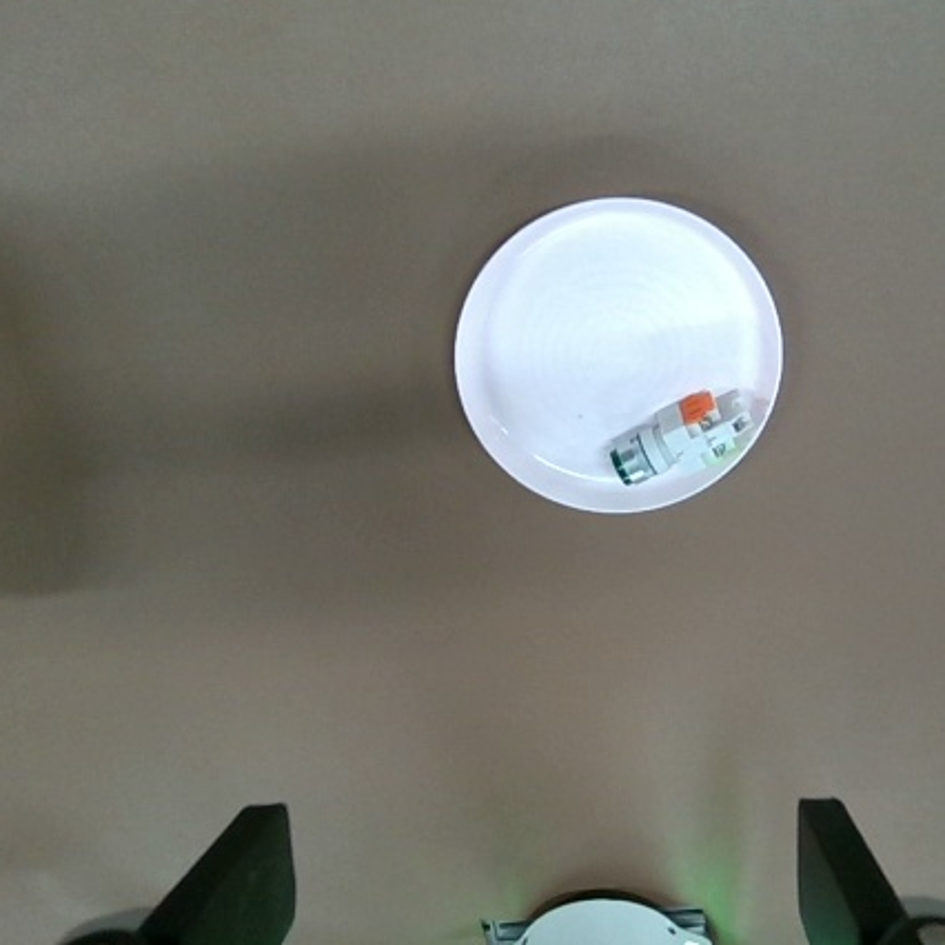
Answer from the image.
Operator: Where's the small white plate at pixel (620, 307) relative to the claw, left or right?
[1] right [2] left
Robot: 1
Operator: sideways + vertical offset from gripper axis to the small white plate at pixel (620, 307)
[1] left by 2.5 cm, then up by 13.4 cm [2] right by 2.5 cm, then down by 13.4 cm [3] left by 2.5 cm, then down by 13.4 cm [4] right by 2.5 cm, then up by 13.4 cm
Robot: 4
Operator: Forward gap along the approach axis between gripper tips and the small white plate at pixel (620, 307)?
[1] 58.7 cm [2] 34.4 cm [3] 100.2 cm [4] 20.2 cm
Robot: 2
